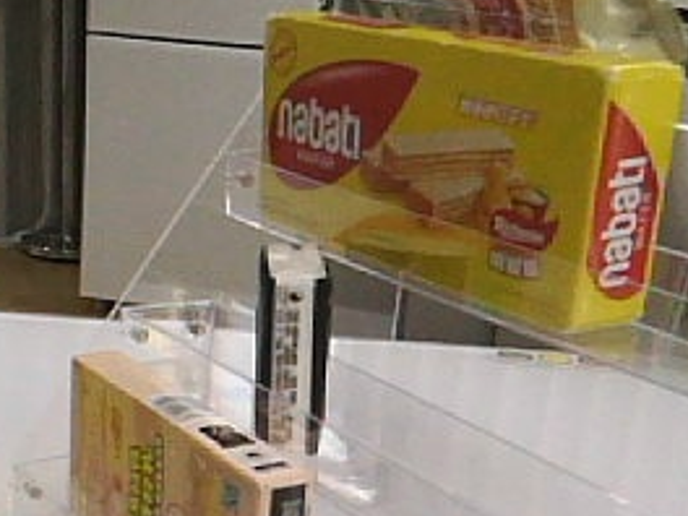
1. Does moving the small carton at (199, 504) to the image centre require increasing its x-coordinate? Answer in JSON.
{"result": "yes"}
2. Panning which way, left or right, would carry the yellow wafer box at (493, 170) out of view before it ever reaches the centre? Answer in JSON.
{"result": "left"}
